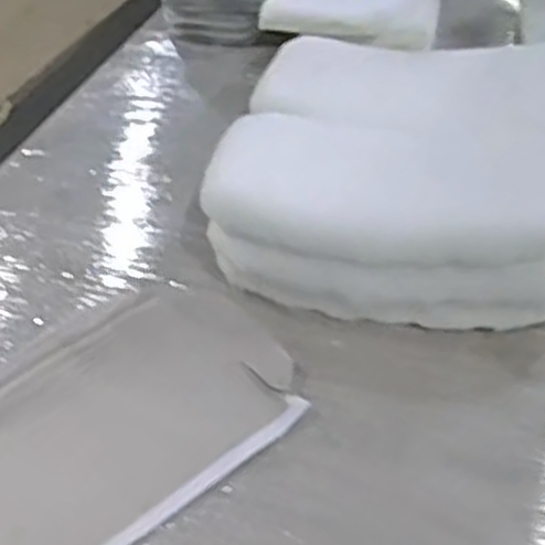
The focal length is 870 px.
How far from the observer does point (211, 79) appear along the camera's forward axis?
184.0 centimetres

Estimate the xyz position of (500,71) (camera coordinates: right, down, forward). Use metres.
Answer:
(0.297, -0.262, 1.172)

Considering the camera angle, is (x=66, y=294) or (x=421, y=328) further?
(x=66, y=294)

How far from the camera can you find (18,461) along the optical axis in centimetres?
94.3

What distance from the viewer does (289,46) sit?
1334mm

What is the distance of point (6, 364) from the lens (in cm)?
108.3

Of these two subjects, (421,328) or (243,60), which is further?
(243,60)

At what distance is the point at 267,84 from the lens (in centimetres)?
126.8

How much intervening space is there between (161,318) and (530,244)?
45.1 cm

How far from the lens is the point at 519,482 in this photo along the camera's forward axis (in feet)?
2.957

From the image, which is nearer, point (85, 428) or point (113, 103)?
point (85, 428)

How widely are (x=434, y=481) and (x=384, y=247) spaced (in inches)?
11.03

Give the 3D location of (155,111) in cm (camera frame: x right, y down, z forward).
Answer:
(-21.2, -28.7, 159.3)

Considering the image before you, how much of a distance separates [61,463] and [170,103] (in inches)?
32.52

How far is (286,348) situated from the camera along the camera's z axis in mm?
1057

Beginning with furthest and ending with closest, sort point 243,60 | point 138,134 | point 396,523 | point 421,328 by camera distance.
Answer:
1. point 243,60
2. point 138,134
3. point 421,328
4. point 396,523

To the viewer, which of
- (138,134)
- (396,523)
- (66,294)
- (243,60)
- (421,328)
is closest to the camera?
(396,523)

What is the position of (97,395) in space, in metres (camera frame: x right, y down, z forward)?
(-0.205, 0.145, 1.014)

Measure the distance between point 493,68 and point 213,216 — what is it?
0.426 meters

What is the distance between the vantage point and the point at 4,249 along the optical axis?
4.216ft

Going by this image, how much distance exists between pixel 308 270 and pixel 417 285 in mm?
134

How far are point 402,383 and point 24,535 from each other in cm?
44.8

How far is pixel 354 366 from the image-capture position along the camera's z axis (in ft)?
3.395
